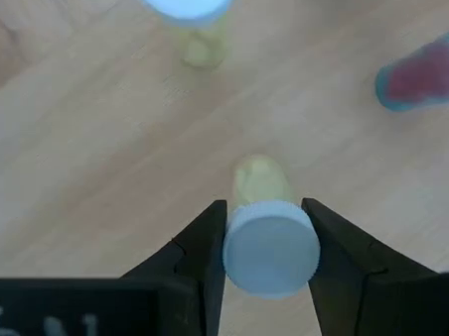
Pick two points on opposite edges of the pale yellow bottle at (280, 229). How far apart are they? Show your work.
Physical span ≈ 2.2 cm
Edge pixels: (230, 222), (316, 234)
Apparent span = √((316 - 230)² + (234 - 222)²) = 87 px
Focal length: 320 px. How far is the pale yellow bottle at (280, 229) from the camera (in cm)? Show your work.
Depth = focal length · physical span / apparent span = 320 · 2.2 / 87 = 8.1 cm
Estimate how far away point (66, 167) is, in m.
0.143
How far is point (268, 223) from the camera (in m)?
0.080
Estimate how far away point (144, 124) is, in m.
0.144
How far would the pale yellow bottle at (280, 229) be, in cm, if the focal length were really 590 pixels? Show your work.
Depth = focal length · physical span / apparent span = 590 · 2.2 / 87 = 14.9 cm
